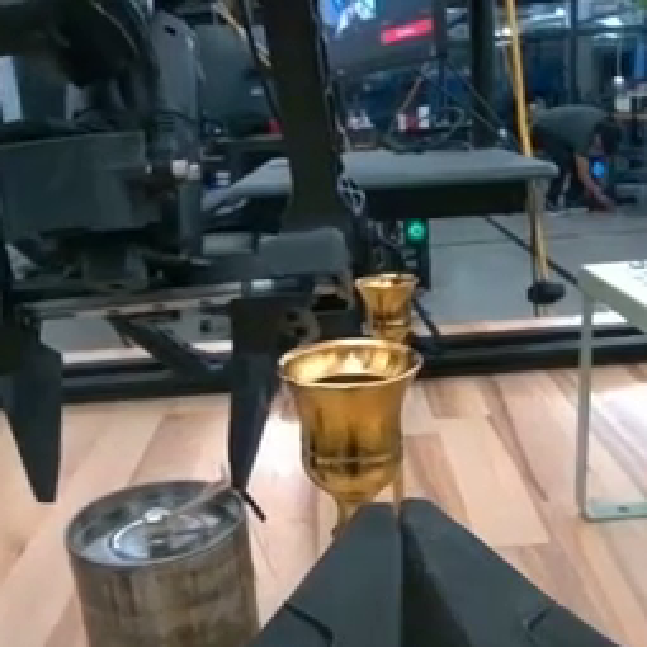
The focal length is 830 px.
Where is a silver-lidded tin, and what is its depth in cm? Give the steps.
Position in the image: (158, 541)
Endpoints: (82, 608), (251, 574)
Size in pixels = √((251 − 82)² + (608 − 574)²) = 172 px
Actual size ≈ 6.9 cm
Distance = focal length × actual size / size in pixels = 830 × 6.9 / 172 = 33.3 cm
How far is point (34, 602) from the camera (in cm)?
45.4
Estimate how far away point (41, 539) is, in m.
0.524
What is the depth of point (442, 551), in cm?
8.8
